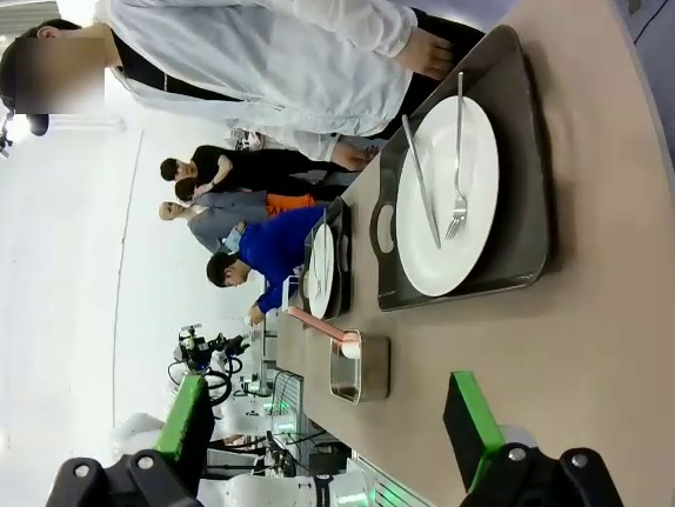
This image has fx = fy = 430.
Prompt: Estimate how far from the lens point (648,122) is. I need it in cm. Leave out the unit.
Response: 25.6

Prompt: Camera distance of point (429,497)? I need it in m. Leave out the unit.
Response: 0.505

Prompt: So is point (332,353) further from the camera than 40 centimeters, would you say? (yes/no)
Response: Yes.

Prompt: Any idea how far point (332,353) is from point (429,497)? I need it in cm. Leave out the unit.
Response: 38.1

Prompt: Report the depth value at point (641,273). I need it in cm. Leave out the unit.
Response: 26.1

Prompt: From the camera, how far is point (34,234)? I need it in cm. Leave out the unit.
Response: 427.2

